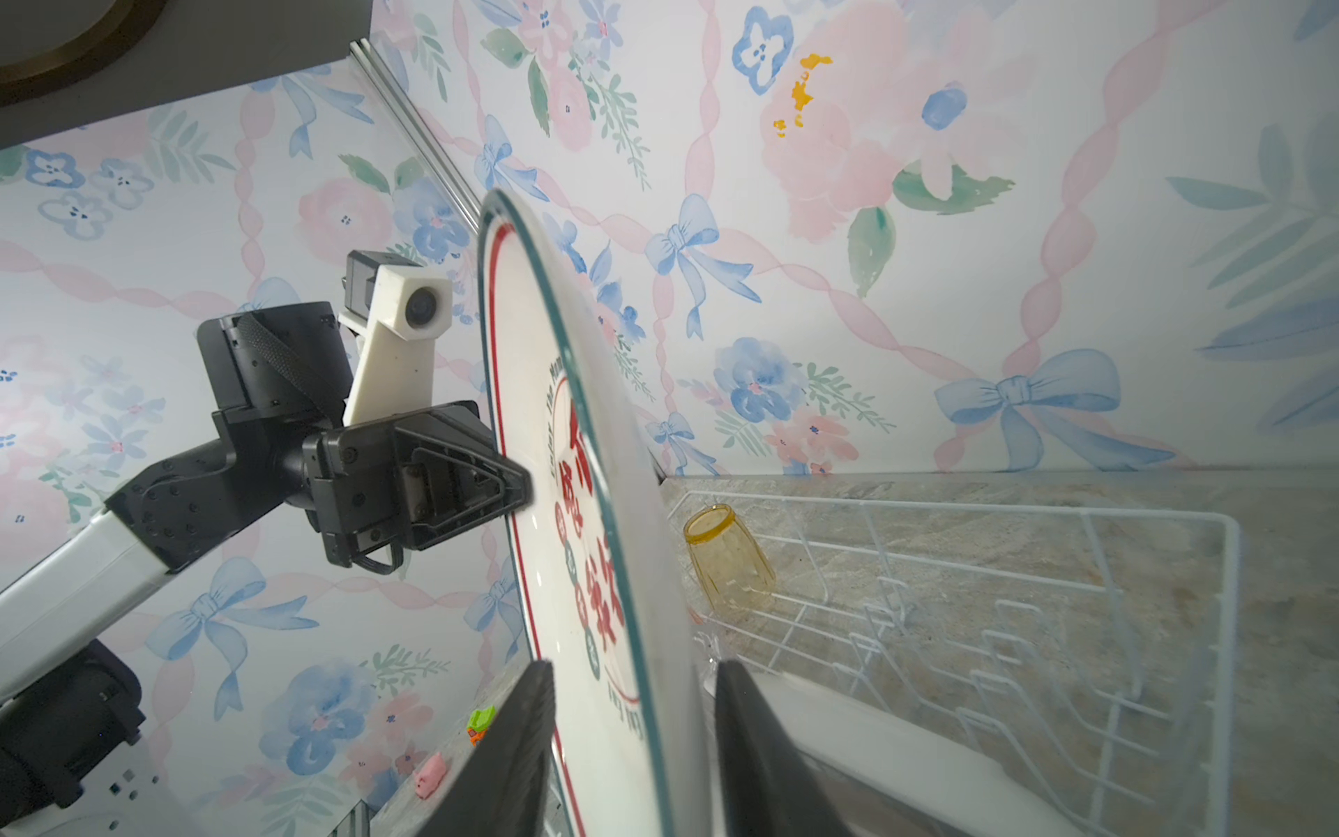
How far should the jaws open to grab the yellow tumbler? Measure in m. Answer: 0.077 m, roughly.
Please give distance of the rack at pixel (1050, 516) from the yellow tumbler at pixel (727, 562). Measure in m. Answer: It comes to 0.288 m.
